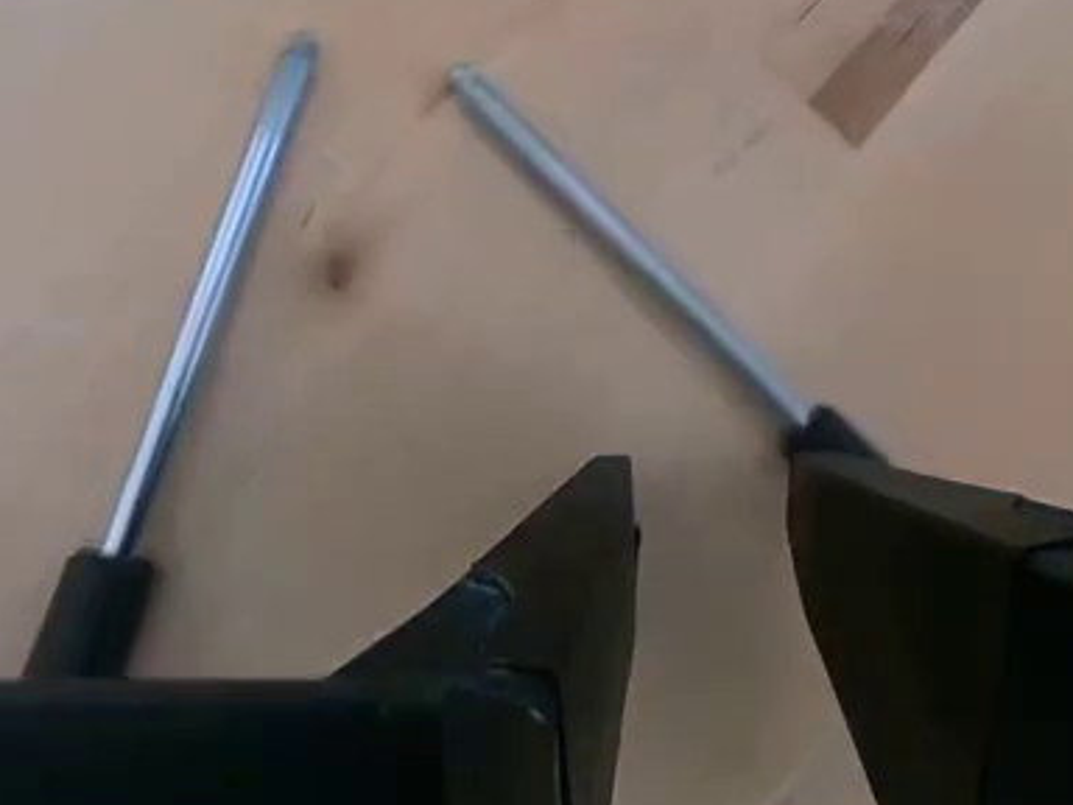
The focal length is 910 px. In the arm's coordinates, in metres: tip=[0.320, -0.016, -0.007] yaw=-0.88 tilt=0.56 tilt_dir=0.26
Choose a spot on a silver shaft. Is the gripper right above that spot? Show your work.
Silver shaft: at (487, 104)
Spot straight below the gripper: (709, 496)
Offset right in the picture ≈ -0.028 m
Offset up in the picture ≈ 0.046 m
Picture right, in the arm's axes = (cos(yaw), sin(yaw)) = (cos(-0.88), sin(-0.88)) = (0.637, -0.771)
Picture up, in the arm's axes = (-sin(yaw), cos(yaw)) = (0.771, 0.637)
Move = offset right · picture right + offset up · picture up = -0.028 · (0.637, -0.771) + 0.046 · (0.771, 0.637) = (0.018, 0.051) m
New position = tip + move = (0.320, -0.016) + (0.018, 0.051) = (0.338, 0.035) m
Length of the move = √(0.018² + 0.051²) = 0.054 m
Lined up (within 0.02 m)? 0.054 ≥ 0.02, so no
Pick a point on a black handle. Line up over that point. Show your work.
Black handle: at (82, 638)
Spot straight below the gripper: (709, 496)
Offset right in the picture ≈ -0.068 m
Offset up in the picture ≈ -0.014 m
Picture right, in the arm's axes = (cos(yaw), sin(yaw)) = (cos(-0.88), sin(-0.88)) = (0.637, -0.771)
Picture up, in the arm's axes = (-sin(yaw), cos(yaw)) = (0.771, 0.637)
Move = offset right · picture right + offset up · picture up = -0.068 · (0.637, -0.771) + (-0.014) · (0.771, 0.637) = (-0.054, 0.044) m
New position = tip + move = (0.320, -0.016) + (-0.054, 0.044) = (0.266, 0.028) m
Length of the move = √((-0.054)² + 0.044²) = 0.070 m
Already lined up (within 0.02 m)? 0.070 ≥ 0.02, so no
